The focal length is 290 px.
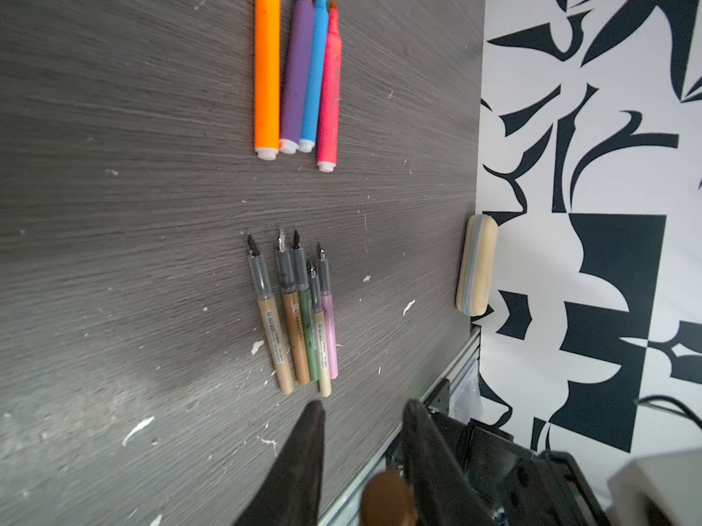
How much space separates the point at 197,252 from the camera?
18.0 centimetres

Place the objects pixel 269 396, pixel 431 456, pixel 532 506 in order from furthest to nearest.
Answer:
pixel 269 396, pixel 532 506, pixel 431 456

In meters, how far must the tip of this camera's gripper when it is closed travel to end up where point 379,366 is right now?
0.274

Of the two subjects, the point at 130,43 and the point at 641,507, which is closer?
the point at 641,507

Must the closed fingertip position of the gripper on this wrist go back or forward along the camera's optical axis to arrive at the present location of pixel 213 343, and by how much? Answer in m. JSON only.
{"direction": "forward", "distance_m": 0.099}

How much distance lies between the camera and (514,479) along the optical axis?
15.3cm

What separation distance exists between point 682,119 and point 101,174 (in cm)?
72.3

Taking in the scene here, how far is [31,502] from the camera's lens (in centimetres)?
13.9

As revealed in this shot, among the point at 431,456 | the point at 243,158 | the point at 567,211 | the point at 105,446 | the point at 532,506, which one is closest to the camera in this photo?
the point at 431,456

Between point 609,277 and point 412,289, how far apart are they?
407mm

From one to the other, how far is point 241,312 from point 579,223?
61.6 centimetres

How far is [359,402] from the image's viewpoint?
0.334 m

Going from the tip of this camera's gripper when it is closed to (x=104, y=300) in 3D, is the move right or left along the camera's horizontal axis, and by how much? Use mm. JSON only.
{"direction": "left", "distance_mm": 123}

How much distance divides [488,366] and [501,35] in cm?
67.1

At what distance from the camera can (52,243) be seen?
0.133 meters

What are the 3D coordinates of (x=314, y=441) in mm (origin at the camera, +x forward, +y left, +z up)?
(77, 9, -42)

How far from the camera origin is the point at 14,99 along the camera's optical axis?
11.9cm

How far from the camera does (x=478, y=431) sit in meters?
0.391

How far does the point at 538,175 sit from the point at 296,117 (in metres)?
0.552

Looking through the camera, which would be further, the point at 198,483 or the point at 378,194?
the point at 378,194

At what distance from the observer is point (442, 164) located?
0.443m

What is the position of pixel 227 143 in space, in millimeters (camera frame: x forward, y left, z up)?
(185, 78, 71)

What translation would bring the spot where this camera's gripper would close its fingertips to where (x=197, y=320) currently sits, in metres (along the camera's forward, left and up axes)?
(0.088, 0.096, 0.015)

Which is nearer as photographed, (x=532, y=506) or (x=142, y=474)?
(x=532, y=506)

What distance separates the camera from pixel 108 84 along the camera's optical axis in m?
0.139

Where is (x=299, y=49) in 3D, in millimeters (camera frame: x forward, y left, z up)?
(202, 36, 140)

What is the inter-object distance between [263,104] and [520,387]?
2.429 feet
